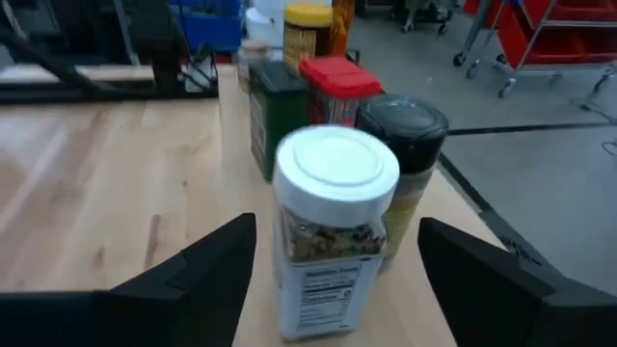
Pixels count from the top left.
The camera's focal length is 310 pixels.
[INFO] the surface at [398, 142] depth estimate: 14 cm.
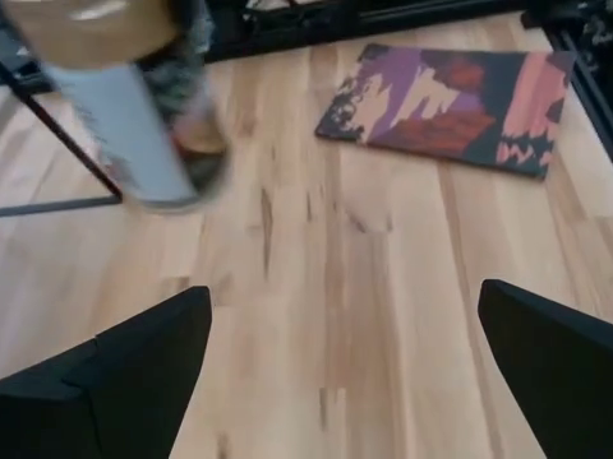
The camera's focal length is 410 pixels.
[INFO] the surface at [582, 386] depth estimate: 7 cm.
